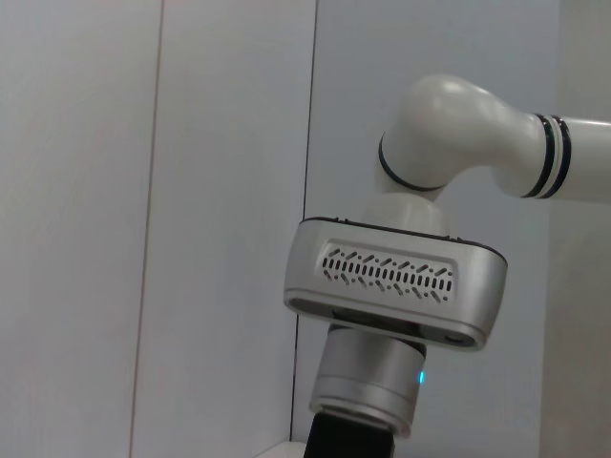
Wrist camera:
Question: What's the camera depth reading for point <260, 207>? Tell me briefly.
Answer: The camera is 32.8 in from point <260, 207>.

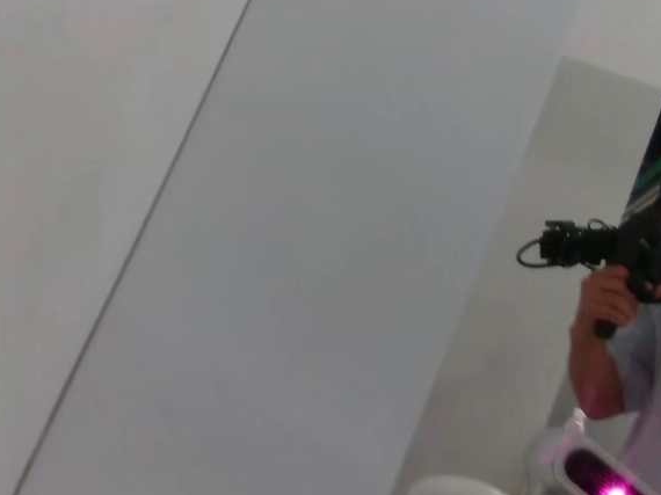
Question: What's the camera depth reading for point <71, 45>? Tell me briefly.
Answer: The camera is 21.8 in from point <71, 45>.

